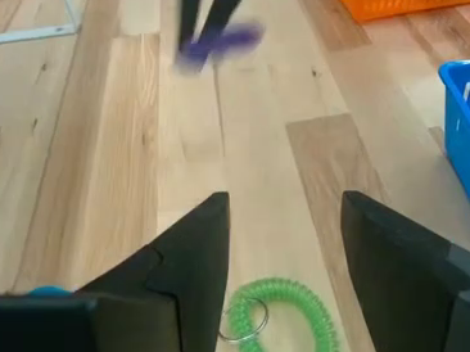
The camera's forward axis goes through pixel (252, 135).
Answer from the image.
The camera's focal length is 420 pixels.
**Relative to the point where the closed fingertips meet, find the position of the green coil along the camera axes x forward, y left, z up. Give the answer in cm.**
(9.3, -0.5, -5.7)

